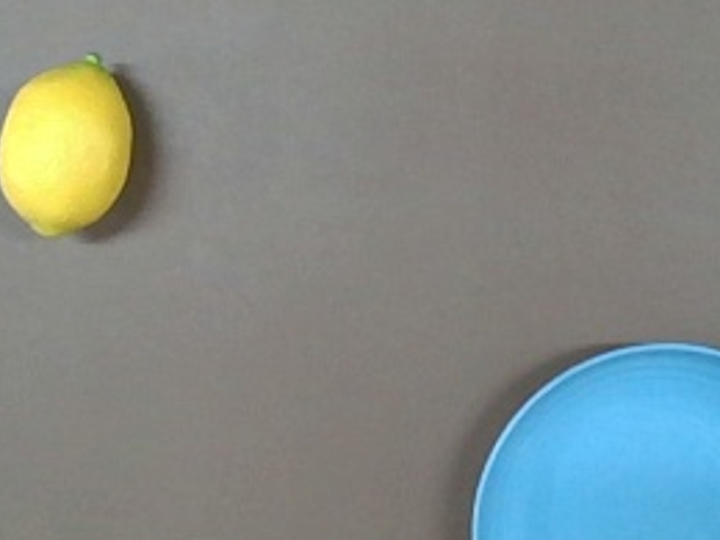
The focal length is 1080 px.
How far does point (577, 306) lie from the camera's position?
0.56 m

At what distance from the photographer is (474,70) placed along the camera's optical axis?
560 mm

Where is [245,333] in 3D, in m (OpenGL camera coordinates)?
(-0.060, -0.034, -0.577)

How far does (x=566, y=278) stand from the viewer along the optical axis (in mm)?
563

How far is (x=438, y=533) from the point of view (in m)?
0.57

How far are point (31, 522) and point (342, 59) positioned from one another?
30.0 cm

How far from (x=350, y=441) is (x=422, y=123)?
17.3 centimetres

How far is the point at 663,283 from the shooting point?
0.56 metres

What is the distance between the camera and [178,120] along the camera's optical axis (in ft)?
1.88

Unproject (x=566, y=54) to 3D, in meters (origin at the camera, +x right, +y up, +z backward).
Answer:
(0.108, 0.113, -0.556)

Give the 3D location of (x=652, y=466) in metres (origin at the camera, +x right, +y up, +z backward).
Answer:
(0.155, -0.104, -0.559)

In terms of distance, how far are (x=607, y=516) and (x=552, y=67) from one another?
0.24 metres

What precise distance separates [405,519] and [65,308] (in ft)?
0.70

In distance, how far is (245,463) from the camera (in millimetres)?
581

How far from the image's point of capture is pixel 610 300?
56.2 centimetres

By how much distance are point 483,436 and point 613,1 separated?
239 millimetres

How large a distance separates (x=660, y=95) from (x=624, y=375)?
0.15 metres

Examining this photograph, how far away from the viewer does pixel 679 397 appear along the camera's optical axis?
21.81 inches

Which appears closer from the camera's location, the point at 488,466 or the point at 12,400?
the point at 488,466
